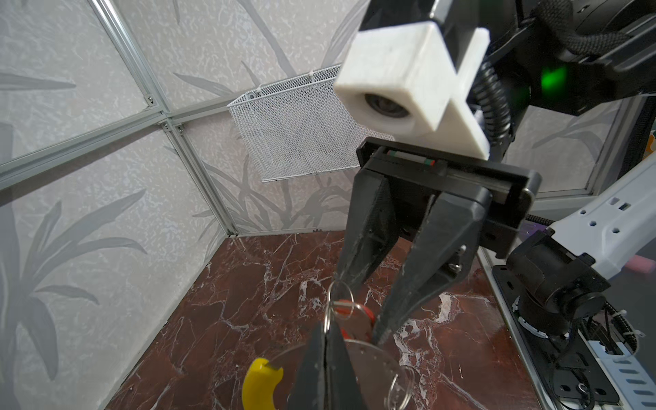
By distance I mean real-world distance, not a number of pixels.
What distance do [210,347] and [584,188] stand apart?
0.916 m

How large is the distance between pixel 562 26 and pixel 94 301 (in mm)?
747

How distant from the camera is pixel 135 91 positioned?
0.567 meters

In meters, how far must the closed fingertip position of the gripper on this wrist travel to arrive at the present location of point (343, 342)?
0.017

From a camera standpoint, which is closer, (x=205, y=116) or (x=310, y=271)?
(x=310, y=271)

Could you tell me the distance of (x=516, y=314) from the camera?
372 millimetres

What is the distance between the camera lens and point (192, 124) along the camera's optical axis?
64.2 centimetres

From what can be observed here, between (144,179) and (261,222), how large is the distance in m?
0.346

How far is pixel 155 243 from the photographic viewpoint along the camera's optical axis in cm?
58.8

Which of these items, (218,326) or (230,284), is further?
(230,284)

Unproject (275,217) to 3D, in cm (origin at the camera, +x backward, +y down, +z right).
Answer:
(-78.1, 4.3, -17.4)

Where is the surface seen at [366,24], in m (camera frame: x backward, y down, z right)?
(-0.079, -0.058, 0.013)

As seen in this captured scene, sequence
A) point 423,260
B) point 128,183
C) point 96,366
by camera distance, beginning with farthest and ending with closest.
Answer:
point 128,183 → point 96,366 → point 423,260

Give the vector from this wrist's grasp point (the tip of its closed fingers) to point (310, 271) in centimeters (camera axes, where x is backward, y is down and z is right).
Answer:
(-47.2, 10.3, -4.1)

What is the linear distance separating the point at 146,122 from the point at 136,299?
1.290 feet

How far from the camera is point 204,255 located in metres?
0.708

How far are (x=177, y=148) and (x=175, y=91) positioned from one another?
0.468 ft

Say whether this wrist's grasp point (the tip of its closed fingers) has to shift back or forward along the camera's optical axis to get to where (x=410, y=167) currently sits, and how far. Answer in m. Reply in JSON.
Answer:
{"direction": "forward", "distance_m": 0.040}

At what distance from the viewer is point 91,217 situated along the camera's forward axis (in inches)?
18.48

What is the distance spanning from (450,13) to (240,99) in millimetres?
530

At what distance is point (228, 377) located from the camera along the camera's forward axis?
414mm

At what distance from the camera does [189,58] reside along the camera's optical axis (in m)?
0.551

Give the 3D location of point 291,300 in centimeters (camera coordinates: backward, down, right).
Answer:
(-51.2, 20.0, -7.8)

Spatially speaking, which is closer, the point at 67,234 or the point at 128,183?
the point at 67,234

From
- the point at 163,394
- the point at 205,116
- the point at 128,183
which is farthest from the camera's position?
the point at 205,116

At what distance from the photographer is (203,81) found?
1.885 feet

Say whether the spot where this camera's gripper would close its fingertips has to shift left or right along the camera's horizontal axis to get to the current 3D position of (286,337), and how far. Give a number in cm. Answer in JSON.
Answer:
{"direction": "left", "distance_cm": 7.8}
